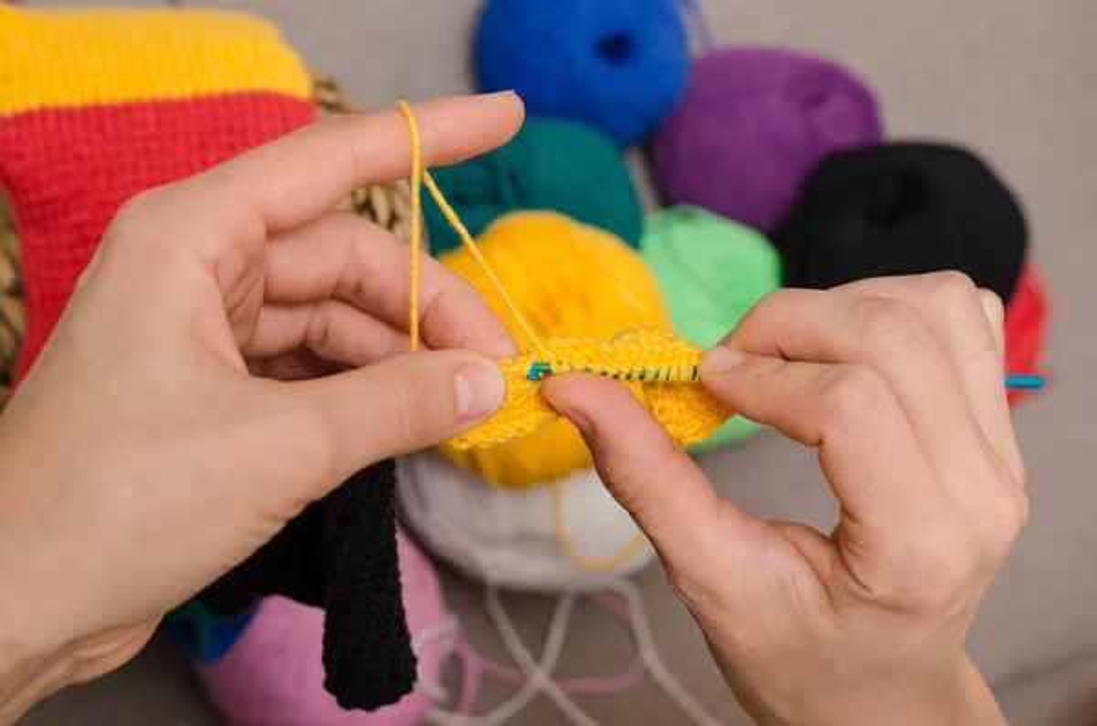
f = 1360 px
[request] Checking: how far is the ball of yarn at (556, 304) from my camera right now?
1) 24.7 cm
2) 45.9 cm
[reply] 2
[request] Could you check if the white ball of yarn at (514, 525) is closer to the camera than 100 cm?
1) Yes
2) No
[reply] 1
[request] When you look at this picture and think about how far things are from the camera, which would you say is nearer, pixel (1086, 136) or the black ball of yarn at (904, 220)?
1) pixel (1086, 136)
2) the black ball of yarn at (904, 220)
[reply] 2
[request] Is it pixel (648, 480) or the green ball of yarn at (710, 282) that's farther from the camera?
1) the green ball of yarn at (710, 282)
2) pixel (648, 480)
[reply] 1
